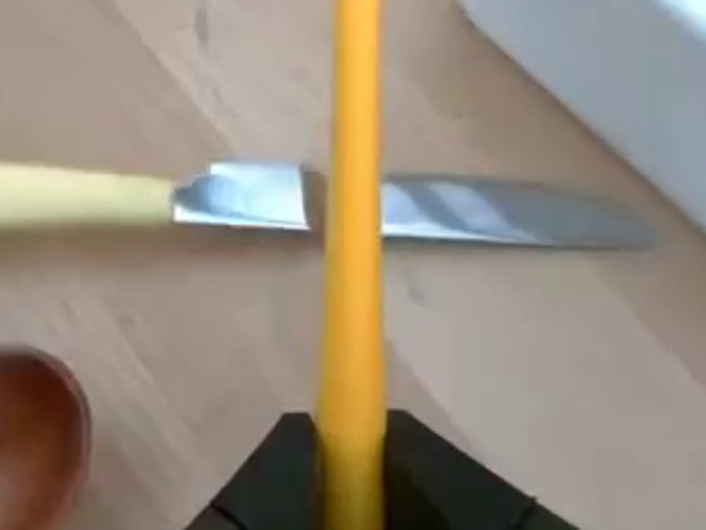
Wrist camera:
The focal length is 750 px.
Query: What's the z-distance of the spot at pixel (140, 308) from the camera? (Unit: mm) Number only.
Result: 171
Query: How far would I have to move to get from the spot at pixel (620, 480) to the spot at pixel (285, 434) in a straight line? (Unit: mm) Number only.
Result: 90
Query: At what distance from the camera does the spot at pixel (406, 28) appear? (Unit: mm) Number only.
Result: 197
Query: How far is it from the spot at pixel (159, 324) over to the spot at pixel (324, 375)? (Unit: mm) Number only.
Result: 79
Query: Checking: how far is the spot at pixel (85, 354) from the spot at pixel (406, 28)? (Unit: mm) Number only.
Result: 114
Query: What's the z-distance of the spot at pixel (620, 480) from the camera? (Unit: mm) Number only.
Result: 155
